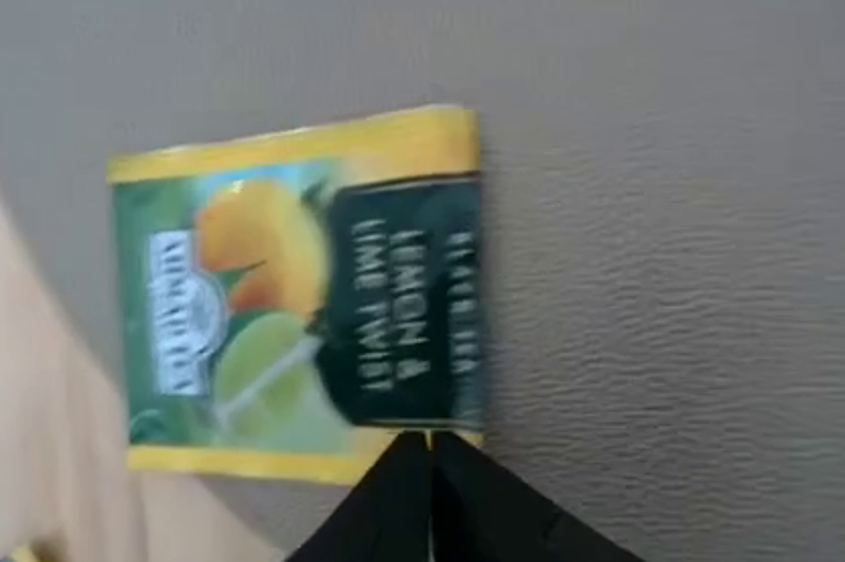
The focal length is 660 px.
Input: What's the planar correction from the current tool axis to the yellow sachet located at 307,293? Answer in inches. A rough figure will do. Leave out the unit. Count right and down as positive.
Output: [-1, -1]
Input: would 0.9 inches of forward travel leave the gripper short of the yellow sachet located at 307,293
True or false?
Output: false
